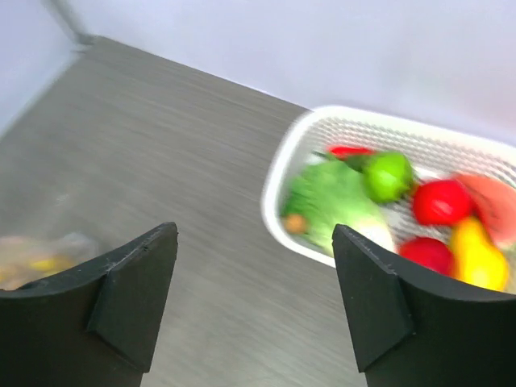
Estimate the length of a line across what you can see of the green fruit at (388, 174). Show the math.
Actual size: about 7.1 cm
Edges: (385, 151), (392, 201)
Size in the image = sqrt((392 - 385)^2 + (201 - 151)^2) = 50 px
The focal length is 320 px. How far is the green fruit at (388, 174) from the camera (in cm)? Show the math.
Distance = focal length * actual size / size in the image = 320 * 7.1 / 50 = 45.4 cm
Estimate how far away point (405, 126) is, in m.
0.47
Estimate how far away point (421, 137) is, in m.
0.47
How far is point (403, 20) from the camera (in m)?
0.37
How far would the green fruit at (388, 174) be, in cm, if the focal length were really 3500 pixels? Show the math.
Distance = focal length * actual size / size in the image = 3500 * 7.1 / 50 = 497.0 cm
